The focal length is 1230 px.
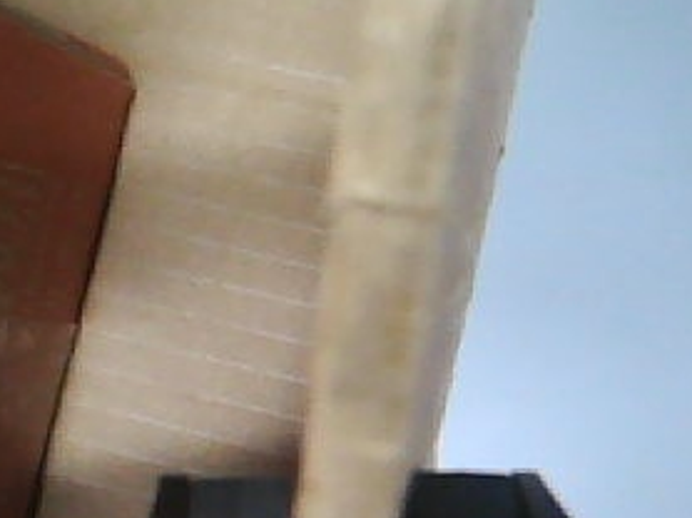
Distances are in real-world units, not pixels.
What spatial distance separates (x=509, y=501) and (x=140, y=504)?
0.180 metres

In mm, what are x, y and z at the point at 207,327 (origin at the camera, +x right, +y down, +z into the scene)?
(-30, 15, 270)

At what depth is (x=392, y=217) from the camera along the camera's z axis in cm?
7.4

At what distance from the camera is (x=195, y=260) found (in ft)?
0.890

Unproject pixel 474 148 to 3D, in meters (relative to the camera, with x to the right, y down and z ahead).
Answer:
(0.010, -0.008, 0.092)

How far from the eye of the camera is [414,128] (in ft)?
0.242

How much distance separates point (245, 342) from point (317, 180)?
0.039m

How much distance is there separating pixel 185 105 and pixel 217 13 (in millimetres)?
22

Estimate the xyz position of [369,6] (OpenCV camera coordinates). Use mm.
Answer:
(1, -15, 73)

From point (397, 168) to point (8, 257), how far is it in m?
0.166

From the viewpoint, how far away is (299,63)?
273 mm

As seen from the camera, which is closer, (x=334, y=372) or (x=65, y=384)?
(x=334, y=372)

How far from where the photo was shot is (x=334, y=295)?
77 mm

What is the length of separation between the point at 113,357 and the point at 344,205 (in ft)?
0.667

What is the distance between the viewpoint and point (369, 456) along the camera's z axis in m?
0.080

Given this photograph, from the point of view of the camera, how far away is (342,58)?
0.895 feet

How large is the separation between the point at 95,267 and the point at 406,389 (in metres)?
0.203

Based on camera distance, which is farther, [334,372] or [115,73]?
[115,73]

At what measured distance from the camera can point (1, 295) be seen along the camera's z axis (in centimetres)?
22.6

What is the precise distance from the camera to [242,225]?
0.271 m
